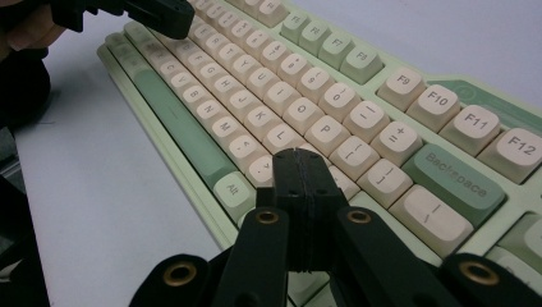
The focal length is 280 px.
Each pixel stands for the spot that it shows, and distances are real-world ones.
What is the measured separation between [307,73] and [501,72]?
127mm

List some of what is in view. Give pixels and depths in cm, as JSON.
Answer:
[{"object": "green Backspace key", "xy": [455, 183], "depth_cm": 11.1}]

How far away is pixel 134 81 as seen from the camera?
0.203 m

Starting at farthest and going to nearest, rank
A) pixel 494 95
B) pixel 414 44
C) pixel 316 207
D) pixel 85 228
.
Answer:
1. pixel 414 44
2. pixel 85 228
3. pixel 494 95
4. pixel 316 207

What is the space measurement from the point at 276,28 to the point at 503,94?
0.461 ft

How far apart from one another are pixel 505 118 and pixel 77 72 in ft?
1.111

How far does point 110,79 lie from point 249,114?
0.173 metres

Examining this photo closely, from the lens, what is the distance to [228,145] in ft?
0.498

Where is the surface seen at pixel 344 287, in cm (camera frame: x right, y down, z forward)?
(1.8, 3.2, 6.6)

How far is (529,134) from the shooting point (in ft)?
0.372

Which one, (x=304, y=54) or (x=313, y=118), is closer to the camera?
(x=313, y=118)

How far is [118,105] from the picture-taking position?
0.763 ft

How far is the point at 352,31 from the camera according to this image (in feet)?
0.737

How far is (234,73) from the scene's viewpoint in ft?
0.603

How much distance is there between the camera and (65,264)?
0.536 feet

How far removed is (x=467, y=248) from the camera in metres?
0.107

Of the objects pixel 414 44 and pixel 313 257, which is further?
pixel 414 44

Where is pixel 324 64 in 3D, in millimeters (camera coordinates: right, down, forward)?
(33, -54, 169)
